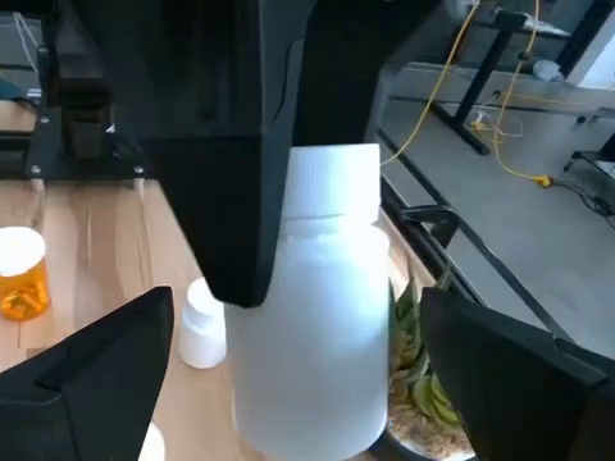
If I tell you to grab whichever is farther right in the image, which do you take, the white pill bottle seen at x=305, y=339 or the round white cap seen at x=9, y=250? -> the white pill bottle
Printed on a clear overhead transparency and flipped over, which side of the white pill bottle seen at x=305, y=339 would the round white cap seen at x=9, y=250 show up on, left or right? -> right
